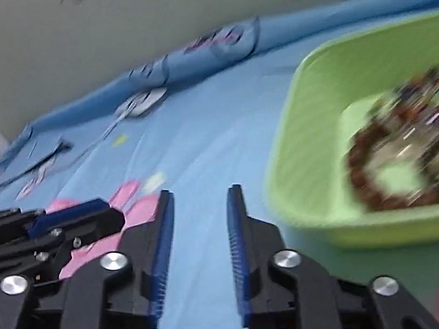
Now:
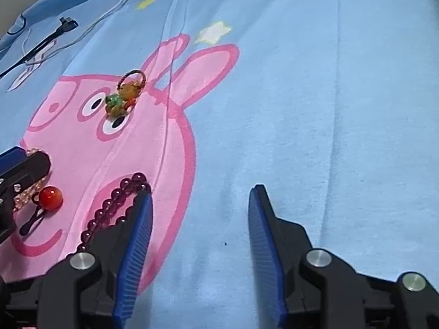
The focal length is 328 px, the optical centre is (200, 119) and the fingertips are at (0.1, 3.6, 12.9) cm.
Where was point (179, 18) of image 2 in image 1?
[138, 161]
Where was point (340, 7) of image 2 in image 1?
[251, 161]
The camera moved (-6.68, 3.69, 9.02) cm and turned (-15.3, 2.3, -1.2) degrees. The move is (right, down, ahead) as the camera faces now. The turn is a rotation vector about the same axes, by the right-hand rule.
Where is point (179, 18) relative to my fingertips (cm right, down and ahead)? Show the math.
In image 1: (138, 161)
Lens distortion: small
Without the rotation = (138, 161) rotated by (15.3, -2.3, 1.2) degrees = (124, 71)
Parallax in x = 124 - 179 = -55 px
Pixels from centre = 124 - 200 = -76 px
Depth = (focal length * move right - pixels from centre * move ahead) / parallax = (328 * (-6.68) - (-76) * 9.02) / (-55) = (-2191.04 - (-685.52)) / (-55) = -1505.52 / (-55) = 27.4 cm
Right of the camera ≈ -1.8 cm
Down from the camera ≈ -8.8 cm
From the fingertips = (right, down, depth) - fingertips = (-1.8, -8.8, 27.4) - (0.1, 3.6, 12.9) = (-1.9, -12.4, 14.5) cm
Between the fingers? no
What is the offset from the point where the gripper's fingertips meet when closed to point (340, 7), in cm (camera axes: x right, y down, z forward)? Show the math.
In image 1: (251, 161)
Lens distortion: too large to triangulate
Estimated depth ≈ 18.1 cm
Right of the camera ≈ 8.7 cm
Down from the camera ≈ -7.0 cm
From the fingertips = (right, down, depth) - fingertips = (8.7, -7.0, 18.1) - (0.1, 3.6, 12.9) = (8.6, -10.6, 5.2) cm
Between the fingers? no
